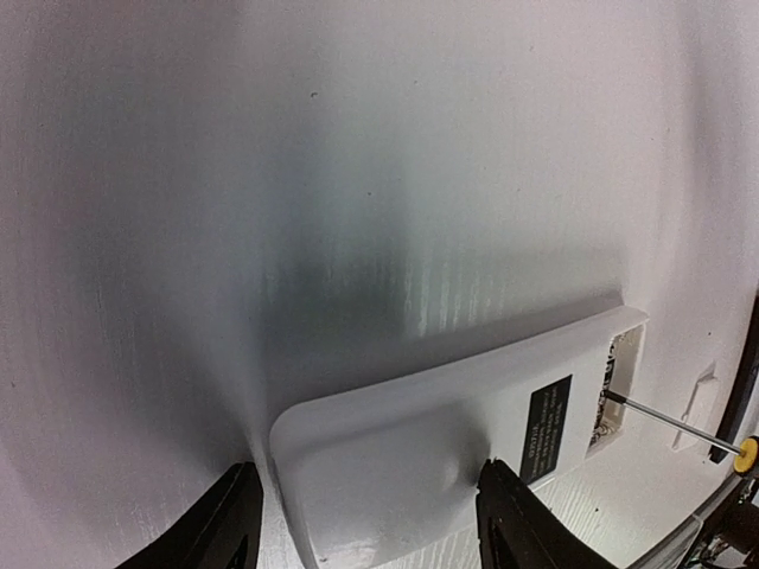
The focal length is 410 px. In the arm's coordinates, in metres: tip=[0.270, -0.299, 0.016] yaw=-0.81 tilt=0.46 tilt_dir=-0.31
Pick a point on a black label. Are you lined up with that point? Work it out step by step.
Black label: at (549, 402)
Going straight down, the gripper lands at: (367, 486)
Error right in the image ≈ 0.051 m
Error up in the image ≈ 0.016 m
Image right, in the arm's axes = (cos(yaw), sin(yaw)) = (cos(-0.81), sin(-0.81)) = (0.689, -0.724)
Image up, in the arm's axes = (-sin(yaw), cos(yaw)) = (0.724, 0.689)
Move = error right * image right + error up * image up = 0.051 * (0.689, -0.724) + 0.016 * (0.724, 0.689) = (0.047, -0.026) m
Target = tip + move = (0.270, -0.299) + (0.047, -0.026) = (0.317, -0.325) m
Length of the move = sqrt(0.047^2 + (-0.026)^2) = 0.054 m
Lined up (within 0.02 m)? 0.054 >= 0.02, so no
